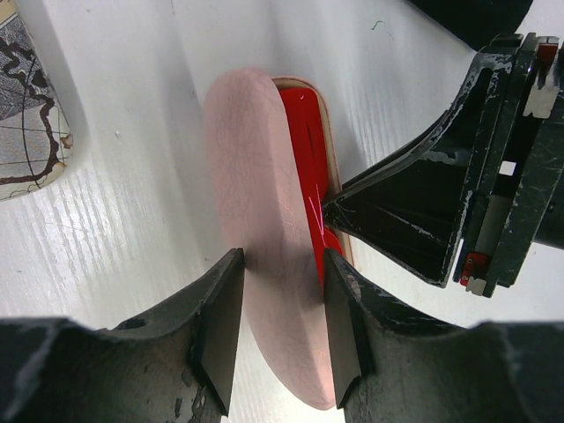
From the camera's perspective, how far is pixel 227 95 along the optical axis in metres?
0.137

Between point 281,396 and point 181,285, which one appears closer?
point 181,285

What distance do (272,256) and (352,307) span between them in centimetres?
5.7

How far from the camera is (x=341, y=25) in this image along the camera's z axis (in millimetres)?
205

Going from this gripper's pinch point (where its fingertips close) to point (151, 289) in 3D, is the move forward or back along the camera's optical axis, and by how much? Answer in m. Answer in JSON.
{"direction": "forward", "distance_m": 0.039}

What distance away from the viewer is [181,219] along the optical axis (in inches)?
7.43

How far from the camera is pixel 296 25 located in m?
0.195

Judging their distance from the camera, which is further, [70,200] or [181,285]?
[181,285]

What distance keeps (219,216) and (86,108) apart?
3.23 inches

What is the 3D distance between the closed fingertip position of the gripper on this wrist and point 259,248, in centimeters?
1.1

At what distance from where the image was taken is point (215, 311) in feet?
0.279

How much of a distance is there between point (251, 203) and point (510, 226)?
9.8cm

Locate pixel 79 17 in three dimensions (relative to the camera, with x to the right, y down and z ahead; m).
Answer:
(-0.096, -0.090, 0.158)

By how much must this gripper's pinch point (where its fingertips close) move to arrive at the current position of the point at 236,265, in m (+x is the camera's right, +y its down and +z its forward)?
(-0.016, 0.001, -0.025)

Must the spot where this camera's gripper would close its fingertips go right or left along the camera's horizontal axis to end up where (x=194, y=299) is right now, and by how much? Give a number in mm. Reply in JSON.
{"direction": "left", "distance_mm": 22}

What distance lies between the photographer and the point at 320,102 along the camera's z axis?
0.185 meters

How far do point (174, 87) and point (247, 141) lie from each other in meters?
0.073

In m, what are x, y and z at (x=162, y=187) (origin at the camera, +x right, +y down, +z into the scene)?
(-0.066, -0.013, 0.183)

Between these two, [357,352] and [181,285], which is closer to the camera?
[357,352]

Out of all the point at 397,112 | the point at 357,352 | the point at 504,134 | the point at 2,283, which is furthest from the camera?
the point at 397,112

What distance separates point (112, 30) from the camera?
0.163 meters

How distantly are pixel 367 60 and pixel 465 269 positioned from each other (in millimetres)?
140

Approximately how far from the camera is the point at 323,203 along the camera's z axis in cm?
19.3

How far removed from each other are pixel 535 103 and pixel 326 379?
0.127 meters

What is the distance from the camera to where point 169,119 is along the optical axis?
0.586ft

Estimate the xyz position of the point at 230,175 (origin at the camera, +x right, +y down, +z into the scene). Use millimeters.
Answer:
(-24, -15, 148)

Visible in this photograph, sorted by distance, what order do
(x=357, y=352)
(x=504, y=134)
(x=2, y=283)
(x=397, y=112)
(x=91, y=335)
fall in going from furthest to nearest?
(x=397, y=112)
(x=2, y=283)
(x=504, y=134)
(x=357, y=352)
(x=91, y=335)
